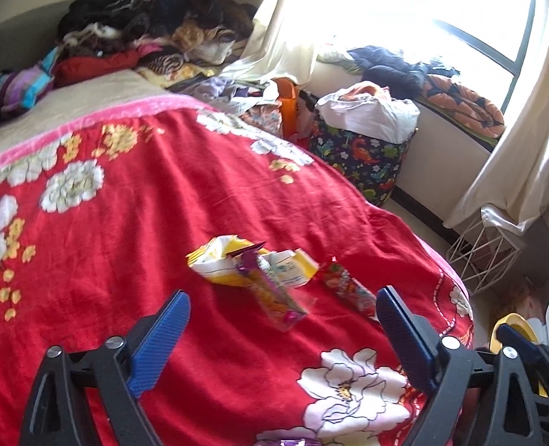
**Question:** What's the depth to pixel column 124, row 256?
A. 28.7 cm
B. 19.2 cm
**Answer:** B

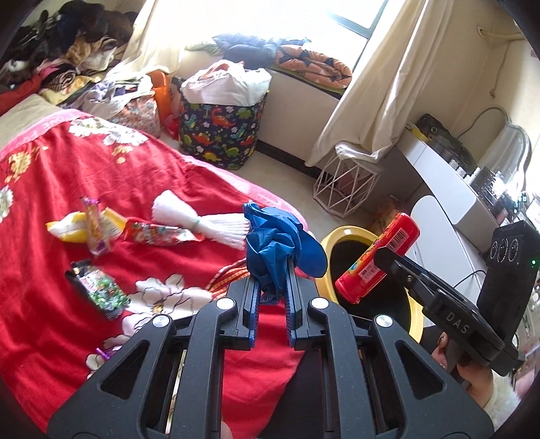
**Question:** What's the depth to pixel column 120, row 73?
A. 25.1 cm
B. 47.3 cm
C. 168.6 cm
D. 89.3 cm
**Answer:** D

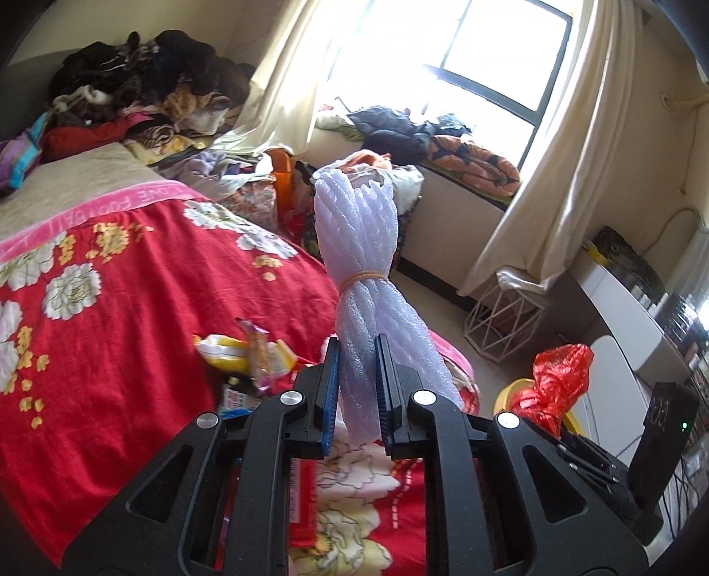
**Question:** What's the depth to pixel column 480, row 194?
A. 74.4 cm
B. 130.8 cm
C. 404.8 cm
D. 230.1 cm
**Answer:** B

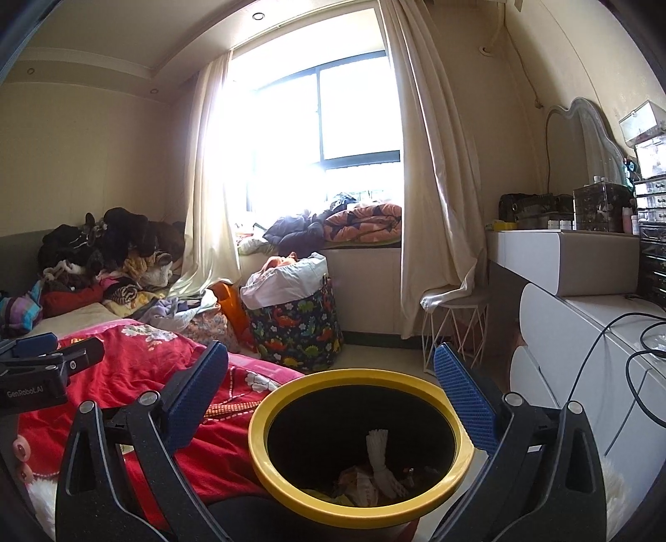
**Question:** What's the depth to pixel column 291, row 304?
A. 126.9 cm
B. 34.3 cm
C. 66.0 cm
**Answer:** A

